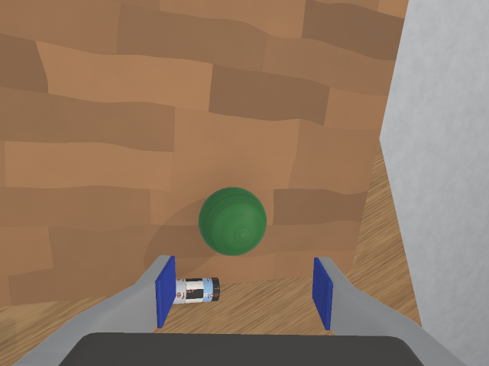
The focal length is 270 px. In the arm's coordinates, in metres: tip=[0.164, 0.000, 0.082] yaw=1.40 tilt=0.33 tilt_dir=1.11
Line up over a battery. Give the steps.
Battery: pixel (197, 290)
Going straight down, the gripper lands at: (217, 226)
Offset right in the picture ≈ -0.013 m
Offset up in the picture ≈ -0.073 m
Picture right, in the arm's axes = (cos(yaw), sin(yaw)) = (cos(1.40), sin(1.40)) = (0.170, 0.985)
Picture up, in the arm's axes = (-sin(yaw), cos(yaw)) = (-0.985, 0.170)
Move = offset right * picture right + offset up * picture up = -0.013 * (0.170, 0.985) + (-0.073) * (-0.985, 0.170) = (0.070, -0.025) m
Target = tip + move = (0.164, 0.000) + (0.070, -0.025) = (0.234, -0.025) m
Length of the move = sqrt(0.070^2 + (-0.025)^2) = 0.074 m
Lined up before the move (within 0.02 m)? 0.074 >= 0.02, so no
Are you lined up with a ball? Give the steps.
Ball: pixel (232, 221)
Going straight down, the gripper lands at: (217, 226)
Offset right in the picture ≈ 0.010 m
Offset up in the picture ≈ 0.005 m
Picture right, in the arm's axes = (cos(yaw), sin(yaw)) = (cos(1.40), sin(1.40)) = (0.170, 0.985)
Picture up, in the arm's axes = (-sin(yaw), cos(yaw)) = (-0.985, 0.170)
Move = offset right * picture right + offset up * picture up = 0.010 * (0.170, 0.985) + 0.005 * (-0.985, 0.170) = (-0.003, 0.011) m
Target = tip + move = (0.164, 0.000) + (-0.003, 0.011) = (0.161, 0.011) m
Length of the move = sqrt((-0.003)^2 + 0.011^2) = 0.011 m
Lined up (within 0.02 m)? 0.011 < 0.02, so yes
